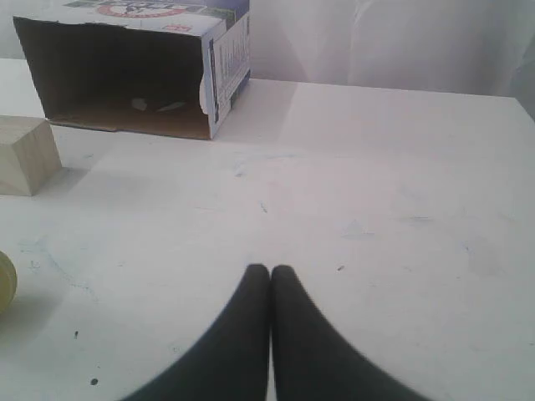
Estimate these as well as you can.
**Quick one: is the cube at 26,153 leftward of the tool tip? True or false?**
true

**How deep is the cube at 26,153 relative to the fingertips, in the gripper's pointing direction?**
Something like 32.0 cm.

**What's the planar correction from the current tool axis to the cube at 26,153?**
Move 24.8 cm to the left and 5.0 cm down.

